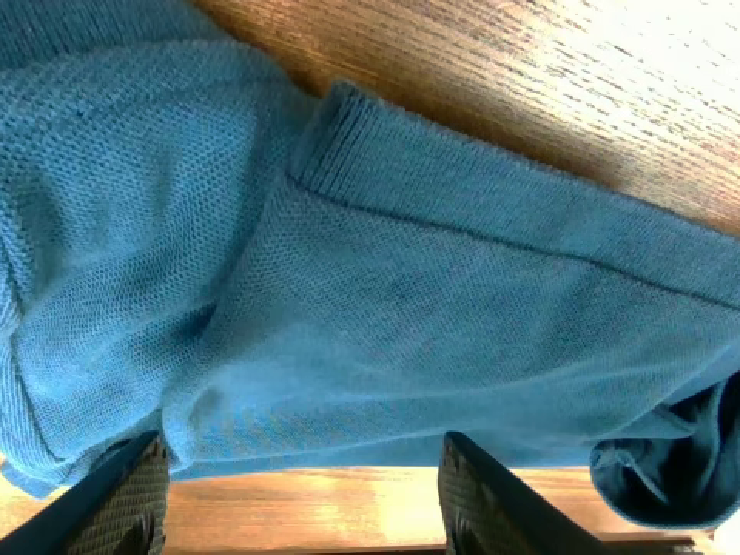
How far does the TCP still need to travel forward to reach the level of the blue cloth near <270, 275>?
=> 42 mm.
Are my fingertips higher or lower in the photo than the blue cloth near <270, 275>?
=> Lower.
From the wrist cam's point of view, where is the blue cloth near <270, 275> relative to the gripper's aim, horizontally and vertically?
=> Left by 9 mm, up by 18 mm.
